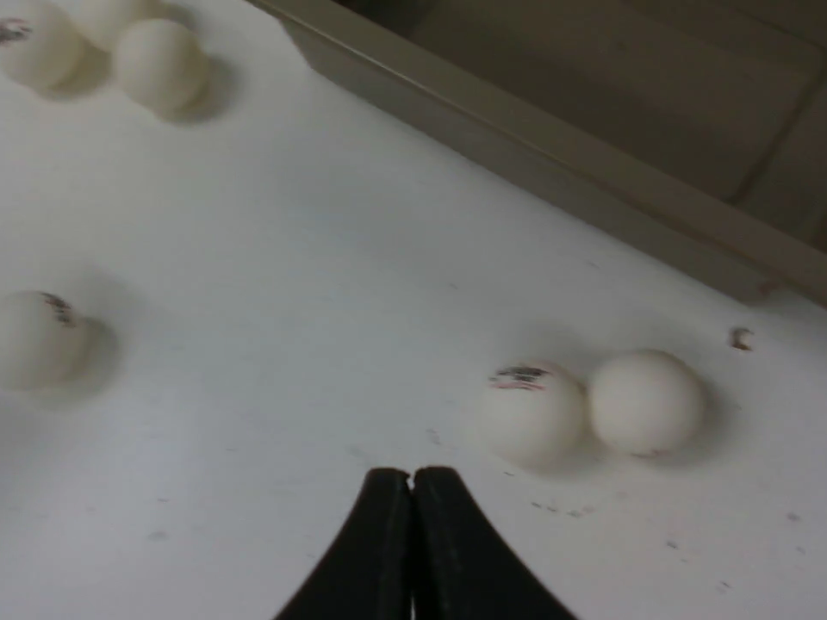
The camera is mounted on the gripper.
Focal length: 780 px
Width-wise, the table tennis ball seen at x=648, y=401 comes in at 0.04 m.
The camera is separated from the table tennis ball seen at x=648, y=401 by 0.28 m.
